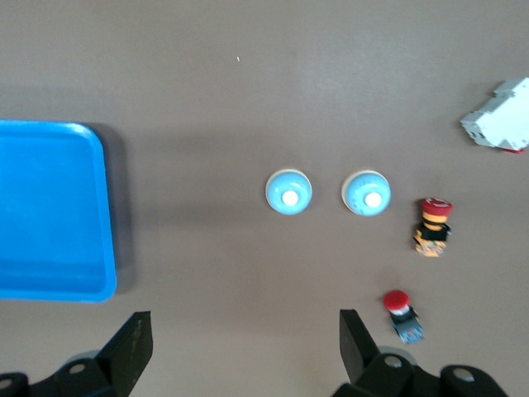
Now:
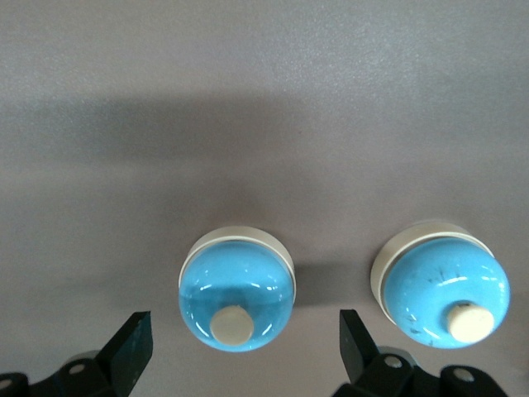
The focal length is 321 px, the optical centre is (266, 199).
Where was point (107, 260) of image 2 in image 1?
[235, 181]
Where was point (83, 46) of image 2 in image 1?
[239, 99]
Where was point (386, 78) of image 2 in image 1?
[345, 113]
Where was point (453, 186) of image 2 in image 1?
[372, 154]
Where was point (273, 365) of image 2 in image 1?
[299, 232]
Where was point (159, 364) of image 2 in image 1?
[250, 231]
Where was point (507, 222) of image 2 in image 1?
[394, 169]
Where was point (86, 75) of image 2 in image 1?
[238, 109]
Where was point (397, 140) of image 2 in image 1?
[350, 136]
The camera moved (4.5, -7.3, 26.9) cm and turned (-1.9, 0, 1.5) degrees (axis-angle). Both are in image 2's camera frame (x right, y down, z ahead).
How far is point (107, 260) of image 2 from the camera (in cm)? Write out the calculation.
In image 1: (235, 181)
Lens distortion: small
With the camera's turn undone = (235, 181) rotated by (1.9, 0, -1.5) degrees = (234, 171)
Shift in x = 234 - 107 = 127 px
Pixels from centre = 234 - 266 = -32 px
Depth = (focal length * move right - pixels from centre * move ahead) / shift = (321 * 4.5 - (-32) * 26.9) / 127 = (1444.5 - (-860.8)) / 127 = 2305.3 / 127 = 18.2 cm
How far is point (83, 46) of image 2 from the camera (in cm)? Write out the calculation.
In image 1: (239, 99)
Lens distortion: small
With the camera's turn undone = (239, 99) rotated by (1.9, 0, -1.5) degrees = (236, 88)
Shift in x = 236 - 83 = 153 px
Pixels from centre = 236 - 266 = -30 px
Depth = (focal length * move right - pixels from centre * move ahead) / shift = (321 * 4.5 - (-30) * 26.9) / 153 = (1444.5 - (-807)) / 153 = 2251.5 / 153 = 14.7 cm
